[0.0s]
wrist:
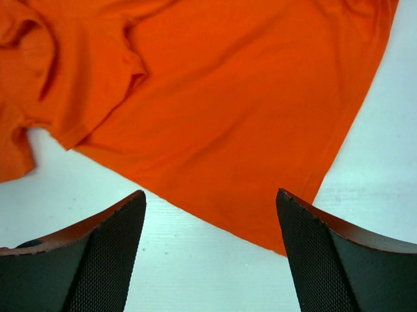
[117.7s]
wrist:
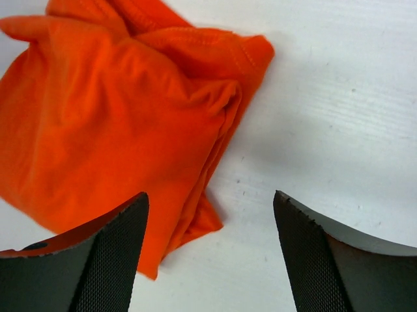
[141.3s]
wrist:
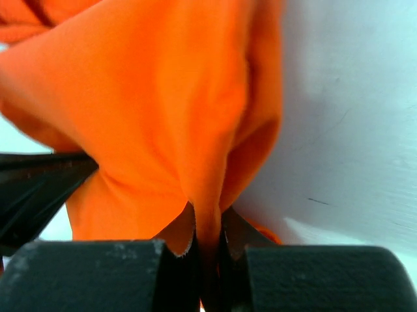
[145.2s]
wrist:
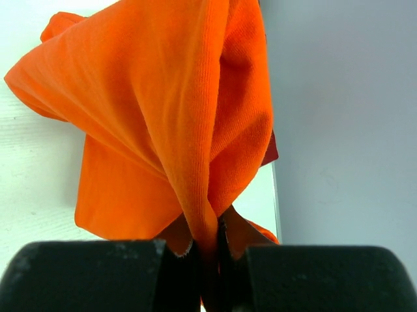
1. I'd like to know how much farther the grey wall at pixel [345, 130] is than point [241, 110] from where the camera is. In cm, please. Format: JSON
{"result_cm": 27.2}
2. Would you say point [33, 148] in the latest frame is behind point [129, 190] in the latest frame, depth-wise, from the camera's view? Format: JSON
{"result": true}
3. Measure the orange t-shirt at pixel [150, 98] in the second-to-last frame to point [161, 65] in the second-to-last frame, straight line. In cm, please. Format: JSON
{"result_cm": 1.7}
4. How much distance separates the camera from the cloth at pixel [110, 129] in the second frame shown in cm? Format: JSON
{"result_cm": 18.0}
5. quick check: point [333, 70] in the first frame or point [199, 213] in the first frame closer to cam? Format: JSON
{"result": "point [333, 70] in the first frame"}
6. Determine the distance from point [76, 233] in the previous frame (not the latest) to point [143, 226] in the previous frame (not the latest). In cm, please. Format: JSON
{"result_cm": 8.0}
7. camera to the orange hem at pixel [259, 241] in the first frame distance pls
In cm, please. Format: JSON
{"result_cm": 30.2}
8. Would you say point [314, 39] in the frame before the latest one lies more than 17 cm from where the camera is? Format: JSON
{"result": false}
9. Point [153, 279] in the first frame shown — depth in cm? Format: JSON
{"result_cm": 34.0}
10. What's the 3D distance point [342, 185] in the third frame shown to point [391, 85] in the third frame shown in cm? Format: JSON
{"result_cm": 4.8}
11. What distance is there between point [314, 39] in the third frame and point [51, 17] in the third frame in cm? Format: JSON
{"result_cm": 16.3}
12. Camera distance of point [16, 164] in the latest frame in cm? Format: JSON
{"result_cm": 24.4}
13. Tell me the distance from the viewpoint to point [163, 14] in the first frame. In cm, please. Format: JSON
{"result_cm": 31.2}
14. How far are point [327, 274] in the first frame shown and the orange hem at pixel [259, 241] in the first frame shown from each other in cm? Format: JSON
{"result_cm": 22.4}
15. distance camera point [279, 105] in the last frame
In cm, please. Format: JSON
{"result_cm": 44.8}
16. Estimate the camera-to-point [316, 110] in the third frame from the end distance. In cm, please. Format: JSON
{"result_cm": 18.6}
